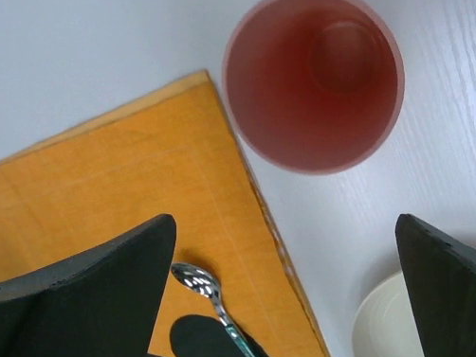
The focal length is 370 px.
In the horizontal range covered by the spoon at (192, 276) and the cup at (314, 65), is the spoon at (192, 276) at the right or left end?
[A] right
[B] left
[B]
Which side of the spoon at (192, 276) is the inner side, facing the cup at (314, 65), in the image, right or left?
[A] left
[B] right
[B]
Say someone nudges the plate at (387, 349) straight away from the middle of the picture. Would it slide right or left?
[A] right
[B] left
[A]
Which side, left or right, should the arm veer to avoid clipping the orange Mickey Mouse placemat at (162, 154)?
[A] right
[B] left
[A]
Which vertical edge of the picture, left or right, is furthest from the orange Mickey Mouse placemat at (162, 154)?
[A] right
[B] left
[A]
